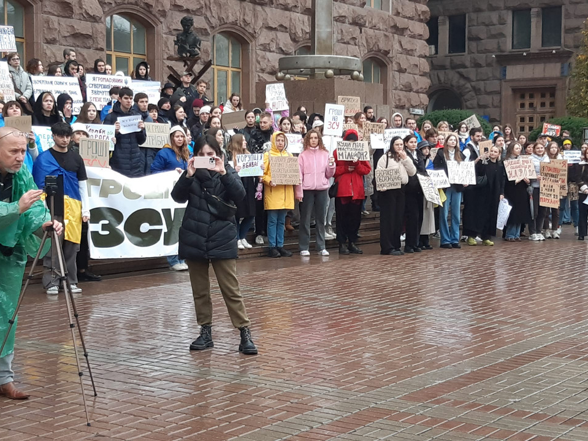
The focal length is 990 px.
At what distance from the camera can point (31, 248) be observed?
7249 mm

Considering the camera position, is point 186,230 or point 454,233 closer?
point 186,230

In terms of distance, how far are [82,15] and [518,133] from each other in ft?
76.9

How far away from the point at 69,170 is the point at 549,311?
5943mm

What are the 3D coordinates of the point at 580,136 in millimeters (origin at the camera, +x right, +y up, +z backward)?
(9558, 2804, -32986)

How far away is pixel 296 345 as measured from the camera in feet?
29.9

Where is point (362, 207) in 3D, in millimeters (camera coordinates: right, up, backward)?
(1222, 240, -17592)

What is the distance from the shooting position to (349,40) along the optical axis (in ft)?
100

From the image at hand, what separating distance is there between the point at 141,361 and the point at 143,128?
22.9ft

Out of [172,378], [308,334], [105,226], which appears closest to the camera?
[172,378]

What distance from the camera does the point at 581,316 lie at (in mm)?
10831

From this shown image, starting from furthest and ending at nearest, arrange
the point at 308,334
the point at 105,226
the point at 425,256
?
the point at 425,256
the point at 105,226
the point at 308,334

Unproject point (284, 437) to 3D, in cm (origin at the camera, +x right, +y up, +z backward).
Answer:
(-6, -137, -626)

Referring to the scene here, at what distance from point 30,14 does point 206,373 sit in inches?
582

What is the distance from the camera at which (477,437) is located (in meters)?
6.25

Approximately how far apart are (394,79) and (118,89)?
17670mm

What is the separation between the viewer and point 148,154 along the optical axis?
50.4 ft

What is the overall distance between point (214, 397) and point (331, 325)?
3.03 meters

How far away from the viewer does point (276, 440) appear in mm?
6187

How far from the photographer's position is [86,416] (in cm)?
659

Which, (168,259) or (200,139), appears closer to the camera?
(200,139)

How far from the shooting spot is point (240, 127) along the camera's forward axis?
55.4 ft

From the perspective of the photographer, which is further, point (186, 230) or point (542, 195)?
point (542, 195)
